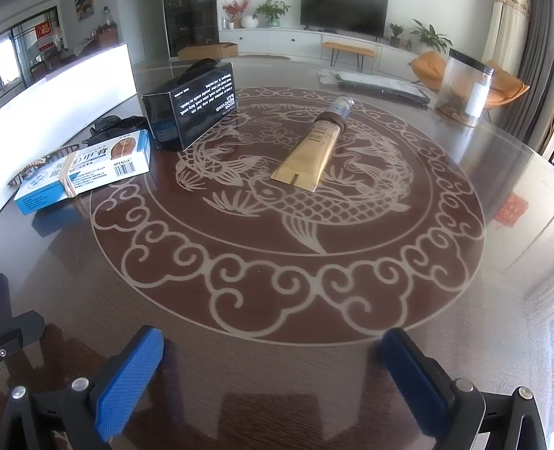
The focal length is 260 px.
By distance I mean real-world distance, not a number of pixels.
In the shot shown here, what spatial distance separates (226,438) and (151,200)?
0.159m

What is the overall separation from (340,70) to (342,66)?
2.325 m

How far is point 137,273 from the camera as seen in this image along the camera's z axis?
0.131m

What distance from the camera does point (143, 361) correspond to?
0.269 feet

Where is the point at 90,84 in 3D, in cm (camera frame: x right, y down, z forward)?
(-26.8, -21.8, 26.5)

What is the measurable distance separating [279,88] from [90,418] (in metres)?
0.386

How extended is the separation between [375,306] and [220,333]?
0.079m

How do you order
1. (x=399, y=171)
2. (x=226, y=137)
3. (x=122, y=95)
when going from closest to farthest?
(x=399, y=171), (x=226, y=137), (x=122, y=95)

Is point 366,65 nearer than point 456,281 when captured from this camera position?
No

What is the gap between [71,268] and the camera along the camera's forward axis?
0.429ft

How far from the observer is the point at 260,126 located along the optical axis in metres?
0.245

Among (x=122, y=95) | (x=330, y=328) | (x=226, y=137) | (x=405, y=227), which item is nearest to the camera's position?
(x=330, y=328)

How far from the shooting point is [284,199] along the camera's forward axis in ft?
0.564

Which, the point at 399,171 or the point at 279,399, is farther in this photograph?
the point at 399,171

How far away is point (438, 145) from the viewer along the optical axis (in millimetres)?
249

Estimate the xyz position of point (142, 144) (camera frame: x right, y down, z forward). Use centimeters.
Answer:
(-10.8, -6.9, 18.4)

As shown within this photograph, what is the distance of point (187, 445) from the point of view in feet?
0.243

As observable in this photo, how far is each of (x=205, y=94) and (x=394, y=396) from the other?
26.4 cm

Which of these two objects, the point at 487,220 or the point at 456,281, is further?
the point at 487,220

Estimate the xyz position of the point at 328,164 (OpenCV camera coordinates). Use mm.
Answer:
(41, -49, 202)

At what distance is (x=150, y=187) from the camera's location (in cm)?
18.2

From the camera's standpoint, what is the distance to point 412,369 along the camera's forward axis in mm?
74

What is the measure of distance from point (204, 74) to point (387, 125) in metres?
0.205
